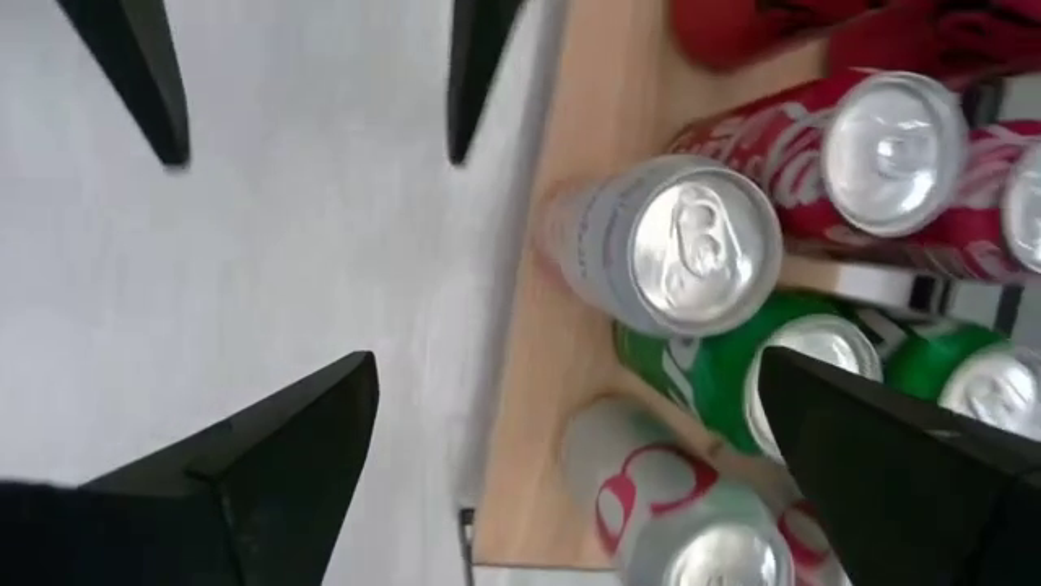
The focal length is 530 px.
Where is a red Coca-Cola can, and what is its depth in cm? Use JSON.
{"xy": [848, 145], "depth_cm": 18.1}
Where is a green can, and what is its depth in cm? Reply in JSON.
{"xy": [703, 371], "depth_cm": 20.0}
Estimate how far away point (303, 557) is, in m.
0.08
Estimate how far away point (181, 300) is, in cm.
29.9
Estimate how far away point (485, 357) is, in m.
0.34
